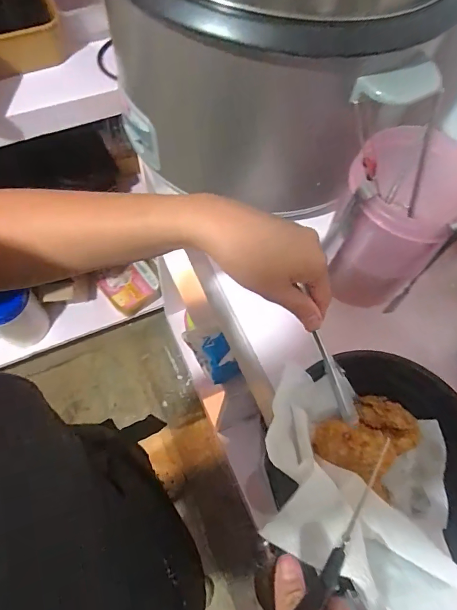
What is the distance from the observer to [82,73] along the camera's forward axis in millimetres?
668

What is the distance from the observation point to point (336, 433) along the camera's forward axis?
14.17 inches

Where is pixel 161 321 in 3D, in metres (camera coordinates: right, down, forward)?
(-0.229, 0.056, 1.367)

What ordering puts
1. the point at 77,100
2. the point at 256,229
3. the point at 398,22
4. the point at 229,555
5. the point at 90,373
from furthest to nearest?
1. the point at 90,373
2. the point at 229,555
3. the point at 77,100
4. the point at 398,22
5. the point at 256,229

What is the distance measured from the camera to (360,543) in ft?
0.960

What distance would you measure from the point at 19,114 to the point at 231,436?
975 millimetres

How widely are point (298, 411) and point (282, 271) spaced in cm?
14.3

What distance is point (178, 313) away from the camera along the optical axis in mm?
1339

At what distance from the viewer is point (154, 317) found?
1379 mm

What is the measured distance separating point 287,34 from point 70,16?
21.08 inches

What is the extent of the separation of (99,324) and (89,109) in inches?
27.41

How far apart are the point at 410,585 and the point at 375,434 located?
0.112 metres

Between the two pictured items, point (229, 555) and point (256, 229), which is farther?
point (229, 555)

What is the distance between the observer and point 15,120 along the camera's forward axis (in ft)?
2.087

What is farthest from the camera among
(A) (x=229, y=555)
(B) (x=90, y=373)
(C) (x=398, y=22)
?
(B) (x=90, y=373)

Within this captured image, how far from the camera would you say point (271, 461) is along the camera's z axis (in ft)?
1.025

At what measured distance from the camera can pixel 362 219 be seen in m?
0.376

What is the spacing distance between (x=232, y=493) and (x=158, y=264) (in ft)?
2.388

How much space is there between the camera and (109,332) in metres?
1.378

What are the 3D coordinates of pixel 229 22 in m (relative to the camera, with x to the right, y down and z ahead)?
(0.001, -0.211, 0.299)

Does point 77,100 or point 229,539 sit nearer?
point 77,100

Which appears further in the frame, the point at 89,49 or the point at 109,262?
the point at 89,49

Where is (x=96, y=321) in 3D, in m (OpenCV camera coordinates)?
(-0.403, 0.052, 1.216)
